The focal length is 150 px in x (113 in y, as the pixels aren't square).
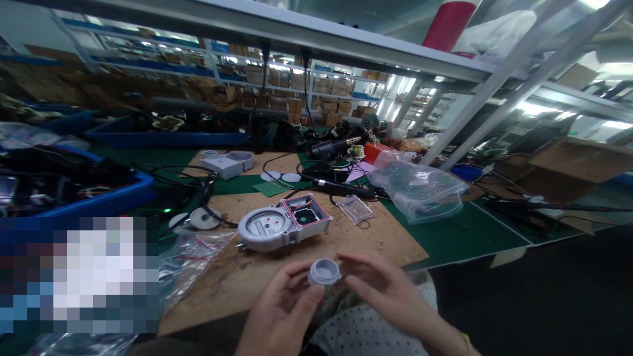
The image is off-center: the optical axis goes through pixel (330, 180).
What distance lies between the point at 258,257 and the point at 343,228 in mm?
189

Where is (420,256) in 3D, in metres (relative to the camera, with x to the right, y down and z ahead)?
(0.200, 0.222, 0.340)

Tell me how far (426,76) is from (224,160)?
888 millimetres

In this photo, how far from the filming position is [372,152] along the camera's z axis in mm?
736

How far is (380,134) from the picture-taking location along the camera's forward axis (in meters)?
1.094

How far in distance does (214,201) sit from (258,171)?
7.93 inches

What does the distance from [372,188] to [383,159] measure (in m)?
0.152

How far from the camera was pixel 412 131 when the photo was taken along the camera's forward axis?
35.85 inches

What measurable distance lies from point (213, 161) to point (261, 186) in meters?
0.186

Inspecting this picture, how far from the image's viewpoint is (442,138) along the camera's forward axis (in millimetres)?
581

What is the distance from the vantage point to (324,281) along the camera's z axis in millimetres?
176

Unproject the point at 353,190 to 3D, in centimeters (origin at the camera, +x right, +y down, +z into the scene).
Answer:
(6.8, 3.8, 45.5)

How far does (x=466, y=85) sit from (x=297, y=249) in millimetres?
922

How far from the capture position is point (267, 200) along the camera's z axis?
16.75 inches

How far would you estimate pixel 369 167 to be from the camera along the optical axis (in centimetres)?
68.4

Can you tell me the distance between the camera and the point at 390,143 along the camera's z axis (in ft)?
2.771

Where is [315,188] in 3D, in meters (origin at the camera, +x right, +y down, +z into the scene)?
(-0.045, 0.030, 0.467)

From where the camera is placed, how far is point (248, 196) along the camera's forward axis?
0.430 meters
